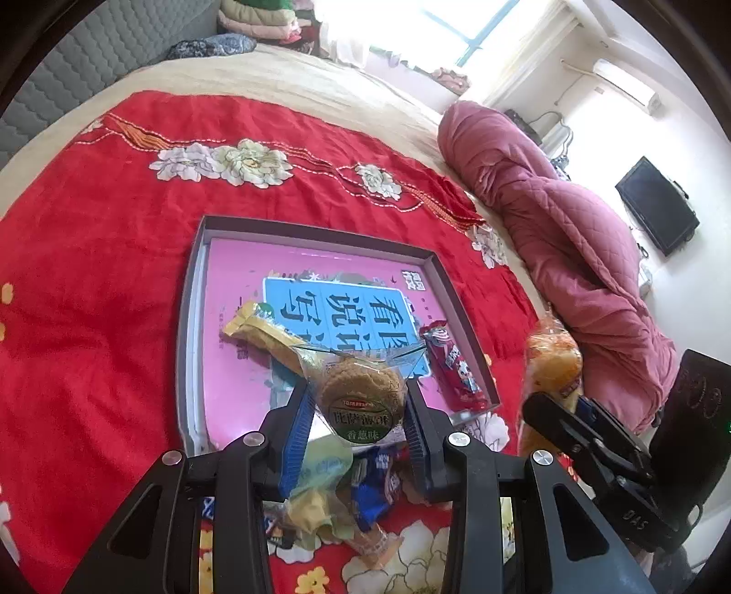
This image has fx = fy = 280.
excess range of the spot at pixel (x=383, y=71) relative to the spot at pixel (x=312, y=206): 62.5 inches
camera depth of the spot at pixel (x=586, y=230): 20.0 inches
Euclidean distance the spot at pixel (x=475, y=240) to the spot at pixel (x=274, y=193): 15.5 inches
Euclidean distance the spot at pixel (x=277, y=419) to the spot at pixel (x=586, y=230): 30.0 inches
farther item, the spot at pixel (x=277, y=419) vs the spot at pixel (x=475, y=240): the spot at pixel (x=475, y=240)
